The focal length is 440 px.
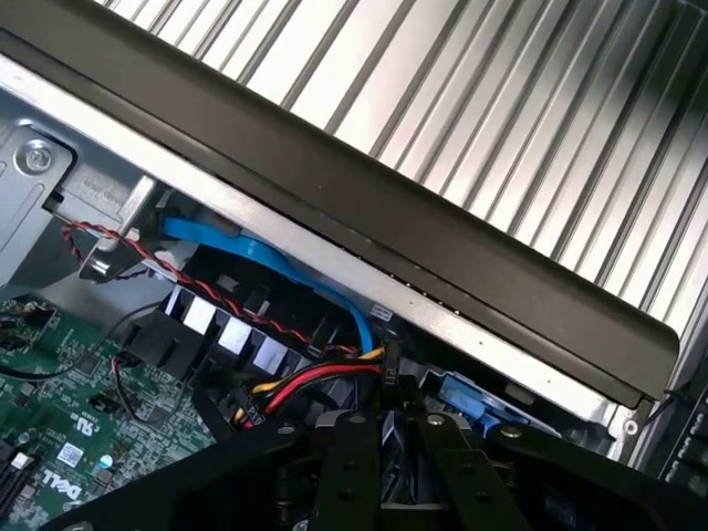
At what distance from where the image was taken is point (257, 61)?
348mm

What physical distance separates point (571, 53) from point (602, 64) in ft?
0.093

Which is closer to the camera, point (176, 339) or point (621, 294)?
point (176, 339)

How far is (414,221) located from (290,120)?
0.195ft

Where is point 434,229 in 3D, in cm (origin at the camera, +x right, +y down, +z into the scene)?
(2.9, -1.5, 15.6)

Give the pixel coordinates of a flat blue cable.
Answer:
(253, 248)

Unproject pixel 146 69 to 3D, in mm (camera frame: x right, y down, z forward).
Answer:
(-76, -74, 158)

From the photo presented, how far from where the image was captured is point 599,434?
0.527ft

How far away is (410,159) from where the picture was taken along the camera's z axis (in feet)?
1.144

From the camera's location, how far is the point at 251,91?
0.542 ft

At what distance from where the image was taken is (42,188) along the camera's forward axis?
22.0cm

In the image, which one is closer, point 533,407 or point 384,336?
point 533,407

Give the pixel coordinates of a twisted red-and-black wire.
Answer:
(167,267)

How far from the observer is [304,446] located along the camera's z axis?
101mm

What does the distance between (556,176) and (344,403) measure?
26.1 centimetres

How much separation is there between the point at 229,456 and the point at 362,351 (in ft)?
0.421

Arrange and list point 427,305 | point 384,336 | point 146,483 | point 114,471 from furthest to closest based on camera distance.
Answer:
point 114,471
point 384,336
point 427,305
point 146,483

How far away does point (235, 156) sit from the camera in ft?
0.508

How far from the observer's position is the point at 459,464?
8.7 centimetres
